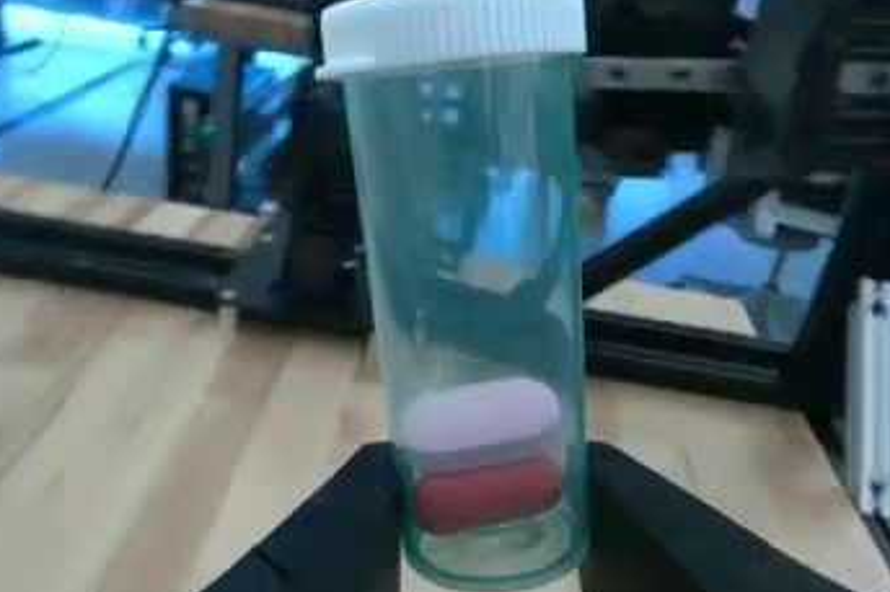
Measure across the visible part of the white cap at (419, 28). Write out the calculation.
Actual size ≈ 2.7 cm
Opposite edges: (323, 38), (583, 11)
Apparent size = √((583 - 323)² + (38 - 11)²) = 261 px
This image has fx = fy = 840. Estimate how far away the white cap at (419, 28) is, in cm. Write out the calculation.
Depth = focal length · actual size / apparent size = 840 · 2.7 / 261 = 8.7 cm
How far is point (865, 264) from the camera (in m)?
0.55
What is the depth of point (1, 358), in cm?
52.1
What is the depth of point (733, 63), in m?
0.27
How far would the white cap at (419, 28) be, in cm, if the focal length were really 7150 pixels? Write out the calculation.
Depth = focal length · actual size / apparent size = 7150 · 2.7 / 261 = 74.0 cm
